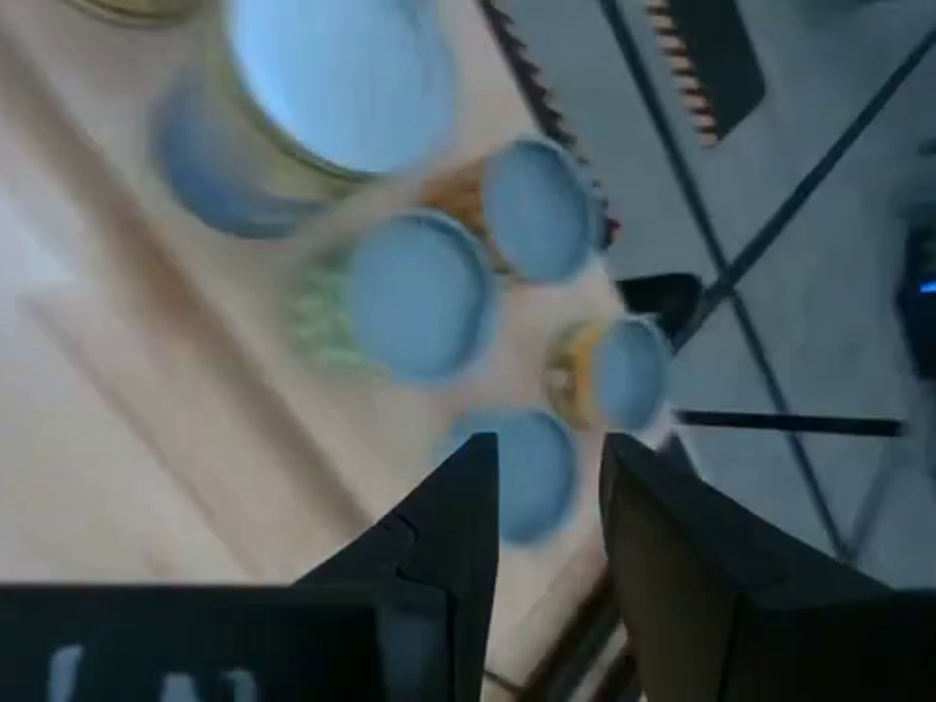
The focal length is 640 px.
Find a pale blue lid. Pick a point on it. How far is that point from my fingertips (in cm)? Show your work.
Where the fingertips would meet: pixel (551, 464), depth ≈ 10.9 cm
Pale blue lid: pixel (420, 293), depth ≈ 23.5 cm
Ahead = object depth - fingertip depth = 23.5 - 10.9 = 12.6 cm
Right of the fingertips ≈ -3.6 cm
Down from the fingertips ≈ -4.2 cm
Straight-line distance = sqrt(ahead^2 + right^2 + down^2) = sqrt(12.6^2 + (-3.6)^2 + (-4.2)^2) = 13.8 cm
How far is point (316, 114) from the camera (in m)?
0.167
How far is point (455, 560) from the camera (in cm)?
6.4
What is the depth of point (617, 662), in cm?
36.5
